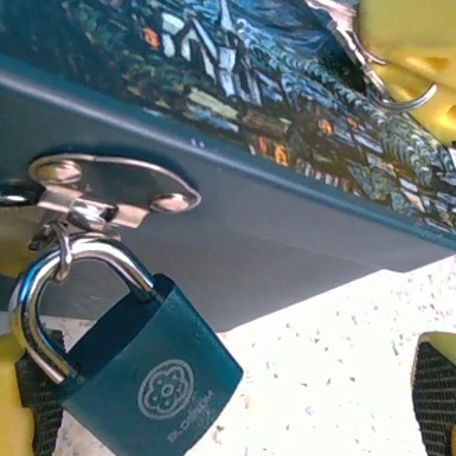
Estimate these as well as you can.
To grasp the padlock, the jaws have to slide left.
